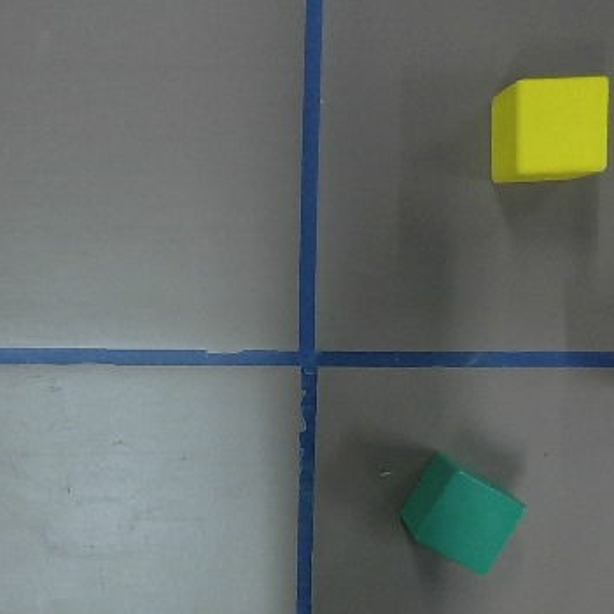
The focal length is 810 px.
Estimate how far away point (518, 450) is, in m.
0.52
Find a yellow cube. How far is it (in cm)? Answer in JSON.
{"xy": [548, 119], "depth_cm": 43.3}
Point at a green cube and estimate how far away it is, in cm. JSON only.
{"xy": [457, 513], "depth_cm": 46.9}
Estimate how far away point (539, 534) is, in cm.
52.8
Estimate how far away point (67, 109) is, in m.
0.48
